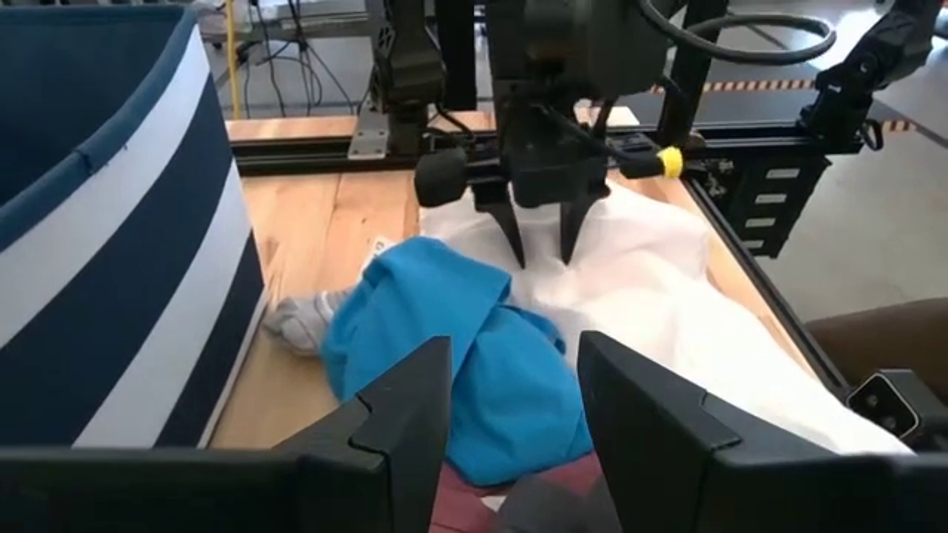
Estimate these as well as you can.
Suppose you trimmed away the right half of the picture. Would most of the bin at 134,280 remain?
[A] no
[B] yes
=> B
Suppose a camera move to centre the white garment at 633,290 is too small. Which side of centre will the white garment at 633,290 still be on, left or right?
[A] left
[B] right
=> B
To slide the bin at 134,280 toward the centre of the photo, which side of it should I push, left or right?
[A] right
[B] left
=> B
